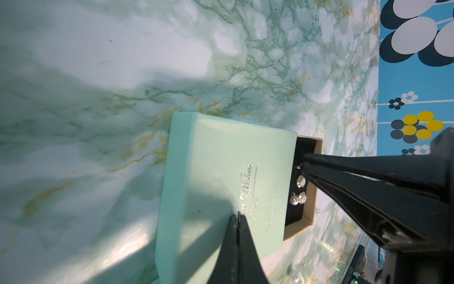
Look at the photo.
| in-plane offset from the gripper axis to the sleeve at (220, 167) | 0.6 centimeters left; 3.3 centimeters up |
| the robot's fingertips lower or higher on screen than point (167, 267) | higher |
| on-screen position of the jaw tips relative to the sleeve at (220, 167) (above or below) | below |
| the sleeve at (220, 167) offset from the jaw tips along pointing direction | 1.1 centimeters |
